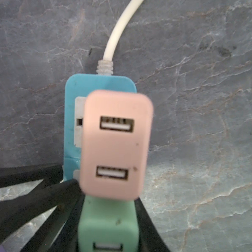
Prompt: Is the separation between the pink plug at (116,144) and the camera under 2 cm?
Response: No

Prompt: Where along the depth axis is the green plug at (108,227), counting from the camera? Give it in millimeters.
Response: Around 58 mm

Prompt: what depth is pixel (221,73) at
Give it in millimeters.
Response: Around 127 mm

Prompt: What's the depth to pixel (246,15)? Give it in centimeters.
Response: Around 12.1 cm

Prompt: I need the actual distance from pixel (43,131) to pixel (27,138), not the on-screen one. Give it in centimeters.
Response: Around 1.8 cm

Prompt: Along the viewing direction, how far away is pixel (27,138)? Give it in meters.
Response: Around 0.125 m

